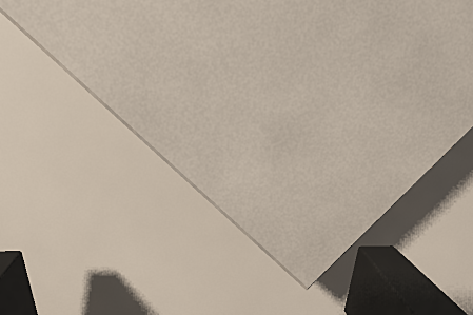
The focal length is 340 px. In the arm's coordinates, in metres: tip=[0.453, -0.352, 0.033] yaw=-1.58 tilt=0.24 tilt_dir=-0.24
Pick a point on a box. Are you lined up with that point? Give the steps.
Box: at (269, 41)
Spot straight below the gripper: (186, 248)
Error right in the image ~ 0.017 m
Error up in the image ~ 0.063 m
Image right, in the arm's axes = (cos(yaw), sin(yaw)) = (cos(-1.58), sin(-1.58)) = (-0.009, -1.000)
Image up, in the arm's axes = (-sin(yaw), cos(yaw)) = (1.000, -0.009)
Move = error right * image right + error up * image up = 0.017 * (-0.009, -1.000) + 0.063 * (1.000, -0.009) = (0.063, -0.018) m
New position = tip + move = (0.453, -0.352) + (0.063, -0.018) = (0.516, -0.370) m
Distance to move = sqrt(0.063**2 + (-0.018)**2) = 0.066 m
Lined up (within 0.02 m)? 0.066 >= 0.02, so no
